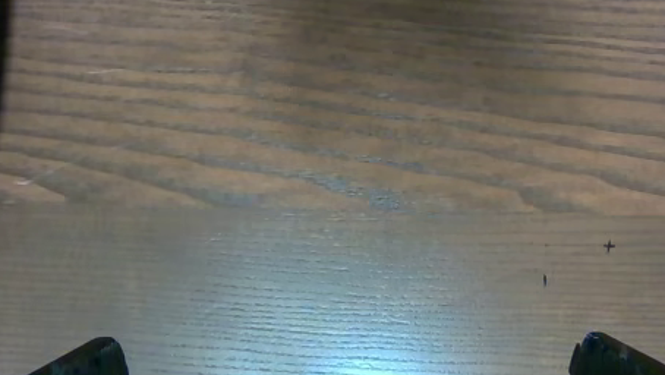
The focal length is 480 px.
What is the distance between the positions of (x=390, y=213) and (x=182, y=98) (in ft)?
0.409

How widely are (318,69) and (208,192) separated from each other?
0.087 m

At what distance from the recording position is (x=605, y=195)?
0.244 metres

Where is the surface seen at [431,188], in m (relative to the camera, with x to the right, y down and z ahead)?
(0.052, 0.000, 0.248)

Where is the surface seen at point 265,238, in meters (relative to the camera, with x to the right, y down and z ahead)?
(-0.035, 0.027, 0.252)

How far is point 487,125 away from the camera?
0.809 ft

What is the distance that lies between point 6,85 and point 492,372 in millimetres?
300

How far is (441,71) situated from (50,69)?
0.206 meters

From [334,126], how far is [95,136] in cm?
12.6

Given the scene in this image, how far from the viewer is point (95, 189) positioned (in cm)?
25.6

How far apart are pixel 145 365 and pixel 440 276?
0.538 ft

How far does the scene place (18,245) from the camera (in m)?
0.258

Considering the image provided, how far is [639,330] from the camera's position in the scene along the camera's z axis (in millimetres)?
245

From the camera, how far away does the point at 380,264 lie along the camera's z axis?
0.820 feet

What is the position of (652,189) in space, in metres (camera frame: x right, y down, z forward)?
(0.169, 0.001, 0.243)

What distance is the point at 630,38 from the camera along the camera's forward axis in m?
0.243

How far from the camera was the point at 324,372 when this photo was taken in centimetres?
25.2

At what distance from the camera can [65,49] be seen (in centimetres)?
25.5
